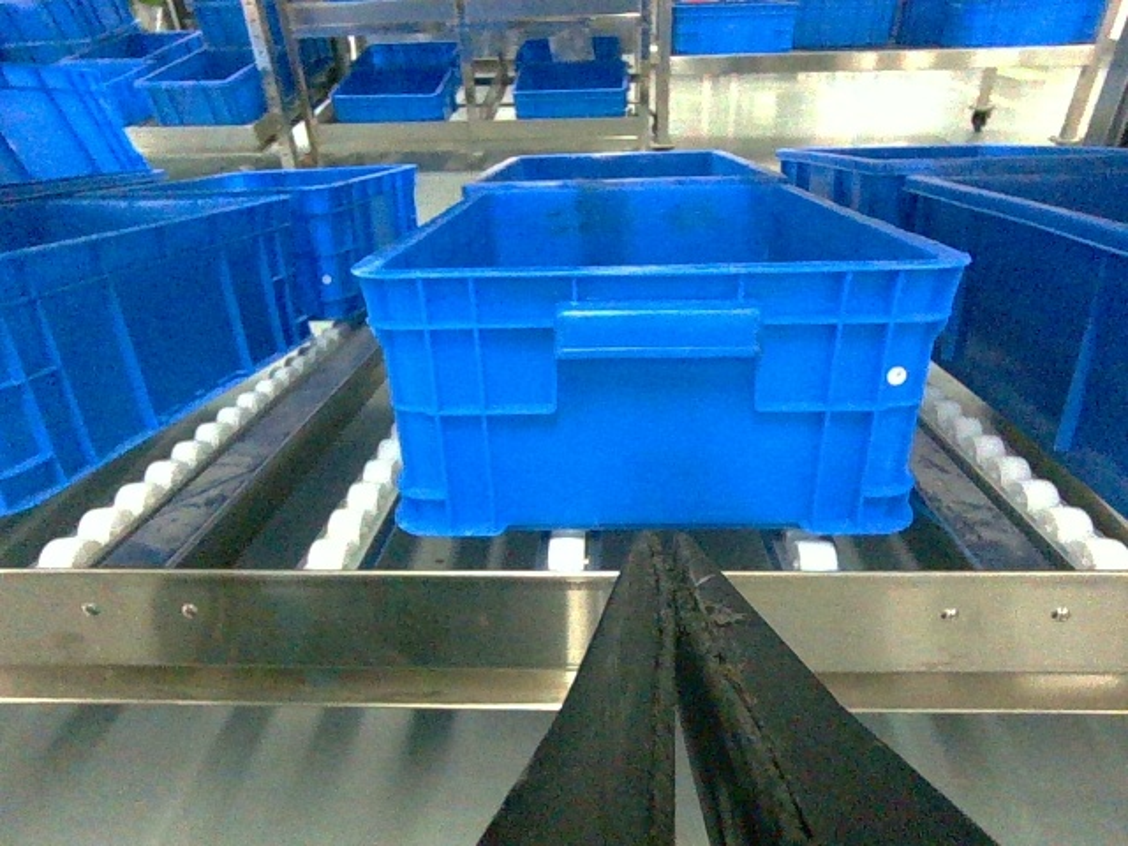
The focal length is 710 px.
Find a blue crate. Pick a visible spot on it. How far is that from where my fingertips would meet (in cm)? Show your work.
Where the fingertips would meet: pixel (641, 596), depth ~ 10.1 cm
Blue crate: pixel (573, 333), depth ~ 35.3 cm
Ahead = object depth - fingertip depth = 35.3 - 10.1 = 25.2 cm
Right of the fingertips ~ -1.1 cm
Down from the fingertips ~ -7.5 cm
Total distance = sqrt(ahead**2 + right**2 + down**2) = sqrt(25.2**2 + (-1.1)**2 + (-7.5)**2) = 26.3 cm
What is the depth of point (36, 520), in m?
0.491
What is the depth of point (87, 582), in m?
0.378
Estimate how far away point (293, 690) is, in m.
0.411
